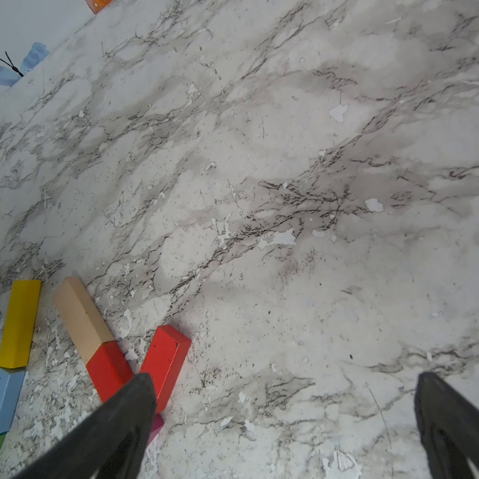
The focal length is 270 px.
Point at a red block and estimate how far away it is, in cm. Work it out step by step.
Pixel: (168, 350)
Edge pixels: (144, 361), (178, 375)
Apparent size = sqrt((178 - 144)**2 + (375 - 361)**2) = 37 px
Actual size ~ 3.2 cm
Depth = focal length * actual size / apparent size = 270 * 3.2 / 37 = 23.4 cm
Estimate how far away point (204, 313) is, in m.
0.235
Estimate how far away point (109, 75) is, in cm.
34.6
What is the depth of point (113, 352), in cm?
25.3
